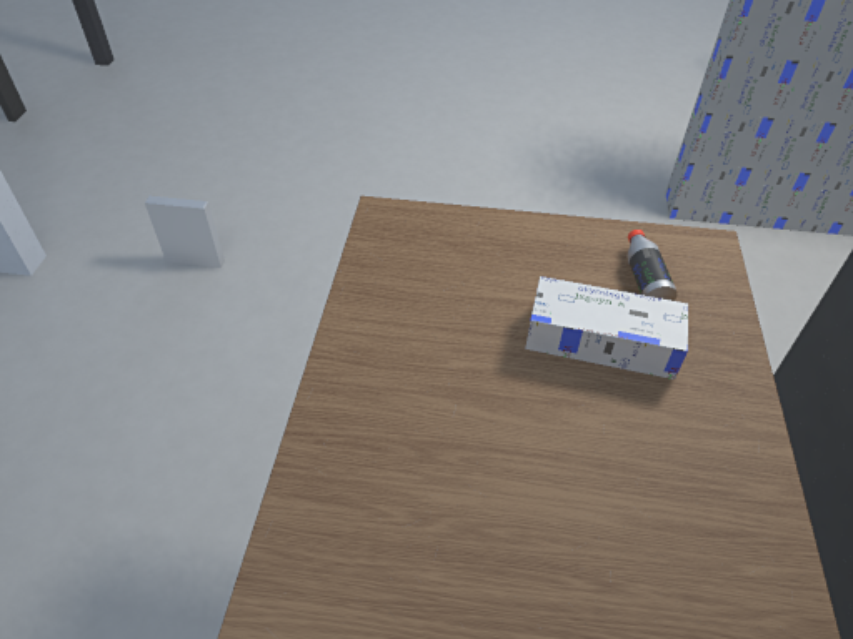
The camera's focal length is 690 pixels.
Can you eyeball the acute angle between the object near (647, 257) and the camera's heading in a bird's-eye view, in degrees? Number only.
4
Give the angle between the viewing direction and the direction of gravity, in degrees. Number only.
42
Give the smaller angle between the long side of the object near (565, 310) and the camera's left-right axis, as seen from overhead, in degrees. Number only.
15
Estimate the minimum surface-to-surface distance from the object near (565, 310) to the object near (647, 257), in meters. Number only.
0.04
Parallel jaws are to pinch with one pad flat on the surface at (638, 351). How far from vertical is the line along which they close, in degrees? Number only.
90
